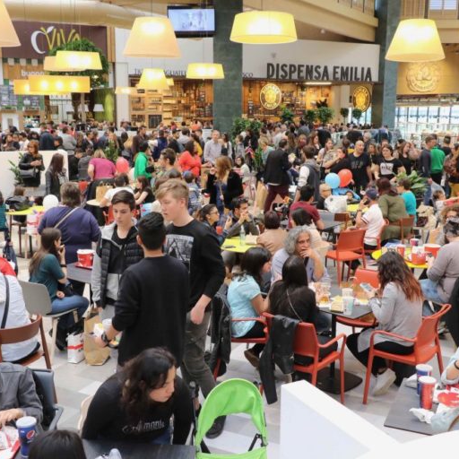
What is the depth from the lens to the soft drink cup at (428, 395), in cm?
327.7
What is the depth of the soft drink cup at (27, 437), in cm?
282.2
